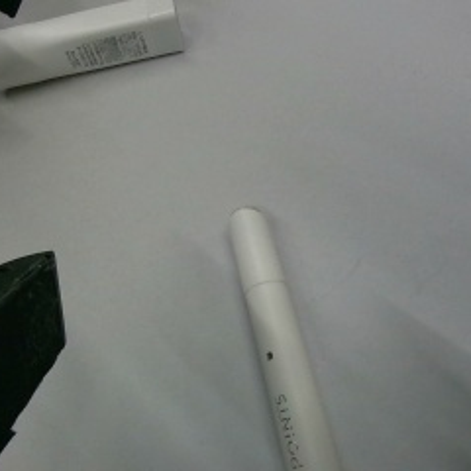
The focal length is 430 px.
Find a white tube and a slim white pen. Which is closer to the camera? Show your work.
White tube: pixel (126, 32), depth ~ 18.3 cm
Slim white pen: pixel (307, 438), depth ~ 9.8 cm
Depths: 9.8 < 18.3
Closer to the camera: slim white pen
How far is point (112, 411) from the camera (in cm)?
11.9
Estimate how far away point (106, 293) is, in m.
0.138
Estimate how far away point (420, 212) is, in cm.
13.7
